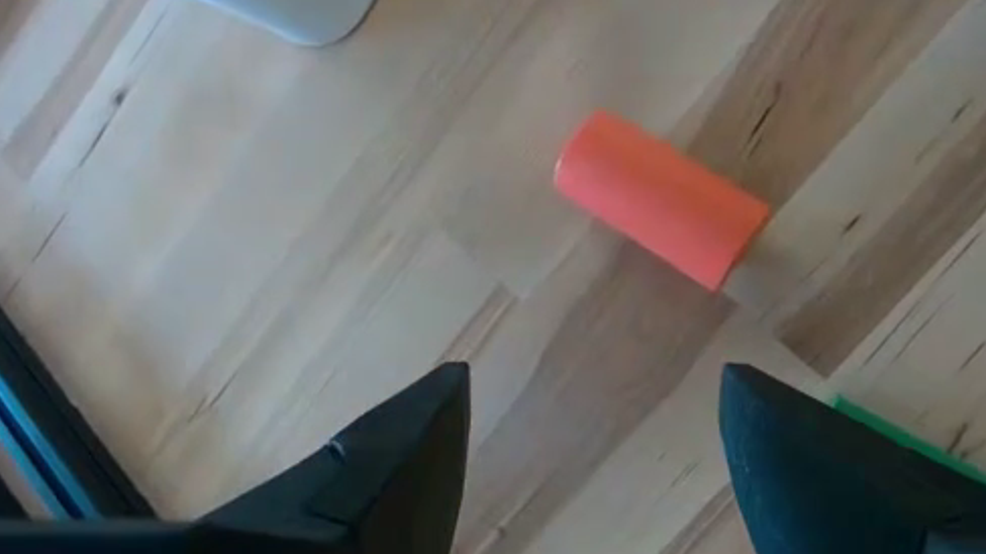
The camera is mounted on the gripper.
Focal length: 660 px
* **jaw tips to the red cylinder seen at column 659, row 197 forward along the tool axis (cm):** 9.2
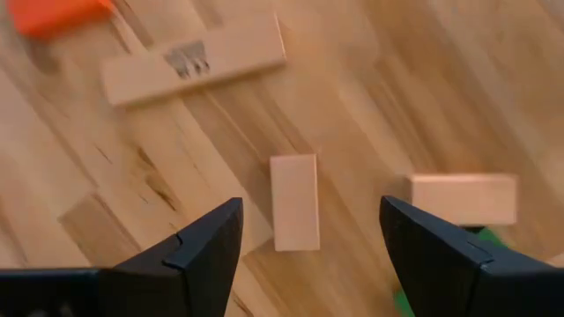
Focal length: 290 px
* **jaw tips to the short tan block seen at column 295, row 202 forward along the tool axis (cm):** 7.4
